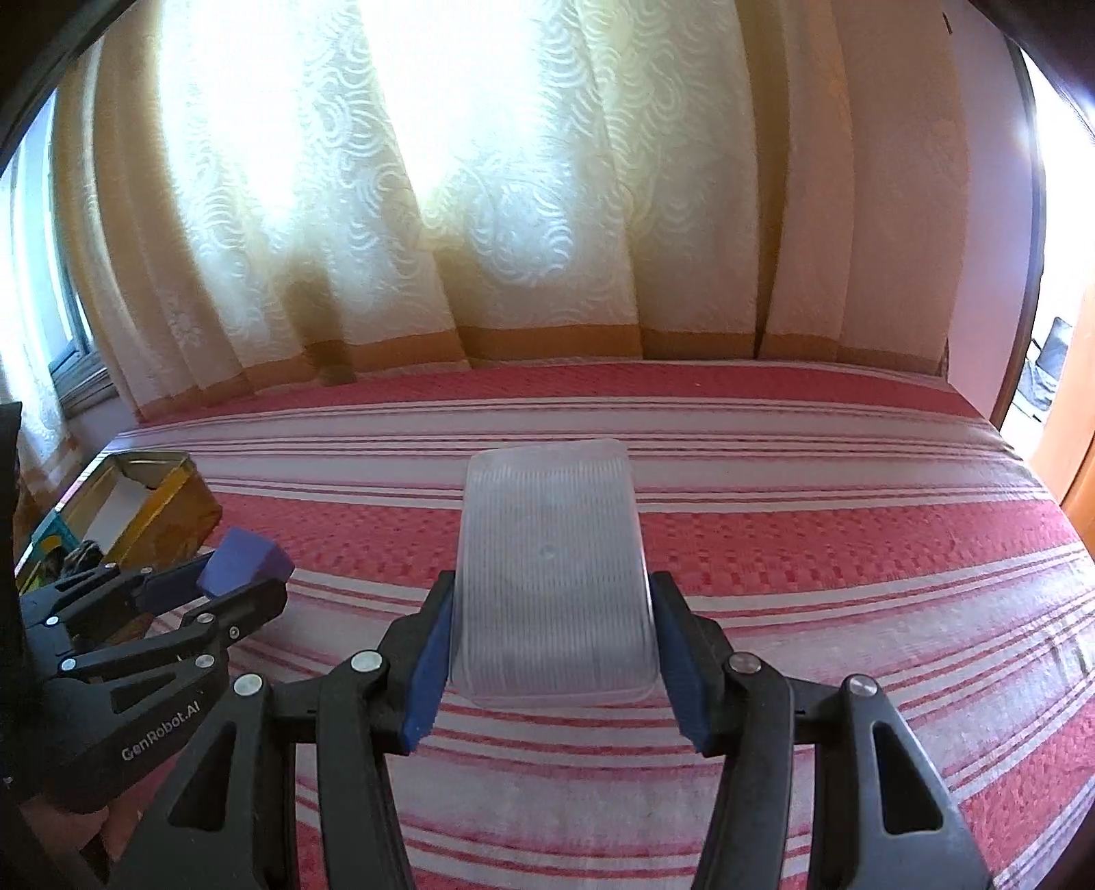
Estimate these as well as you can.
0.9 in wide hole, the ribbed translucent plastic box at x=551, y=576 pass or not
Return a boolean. False
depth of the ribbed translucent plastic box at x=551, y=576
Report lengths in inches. Approximately 4.2 in.
